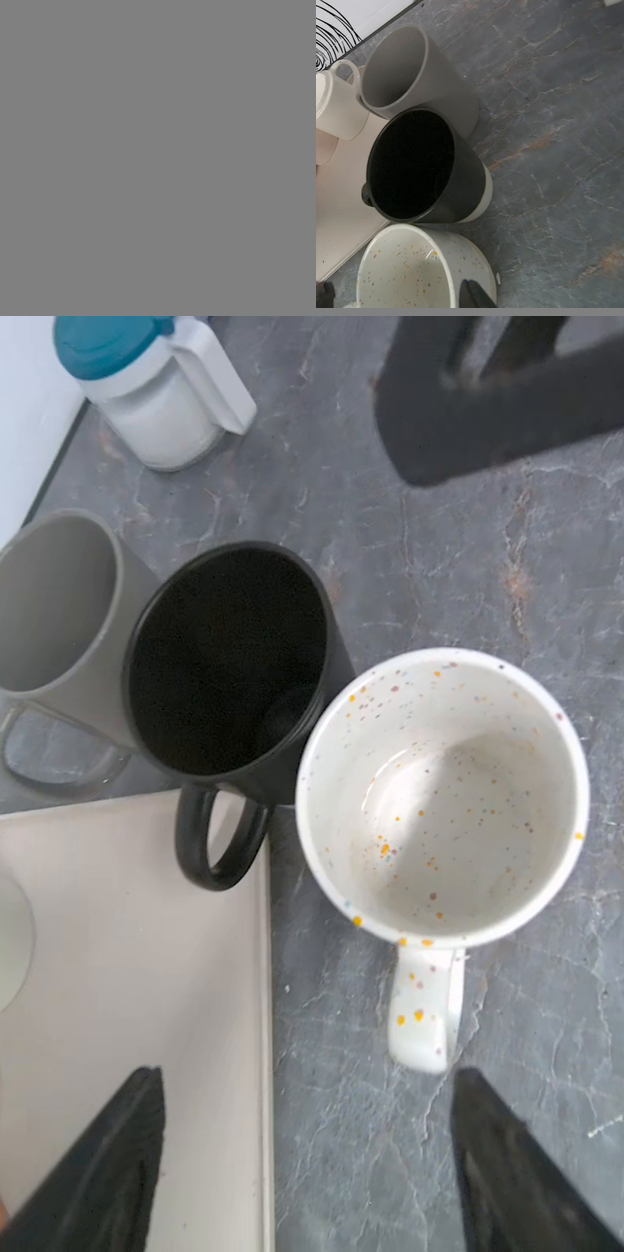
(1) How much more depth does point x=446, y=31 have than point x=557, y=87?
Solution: 8.4 centimeters
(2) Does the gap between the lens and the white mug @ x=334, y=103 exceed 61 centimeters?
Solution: no
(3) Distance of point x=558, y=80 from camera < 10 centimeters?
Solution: no
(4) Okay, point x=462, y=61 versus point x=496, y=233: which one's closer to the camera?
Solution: point x=496, y=233
